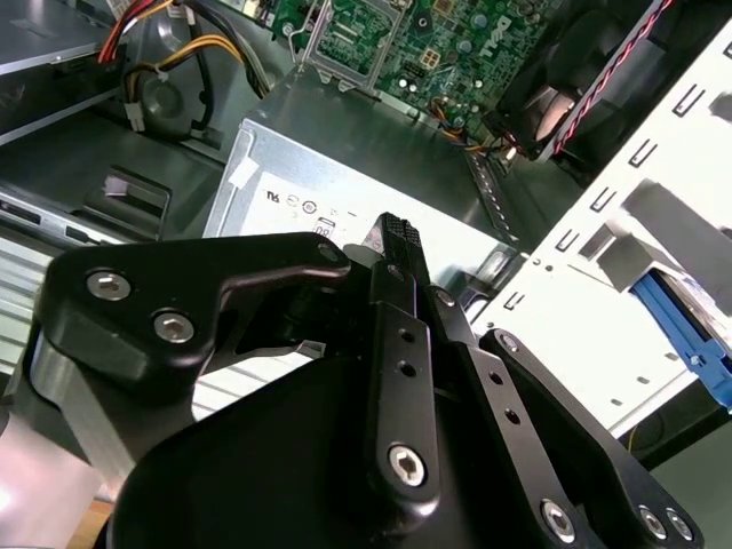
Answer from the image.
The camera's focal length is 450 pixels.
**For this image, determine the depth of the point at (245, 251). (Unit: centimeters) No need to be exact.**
10 cm.

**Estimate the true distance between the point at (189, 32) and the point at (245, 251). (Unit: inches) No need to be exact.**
11 in.

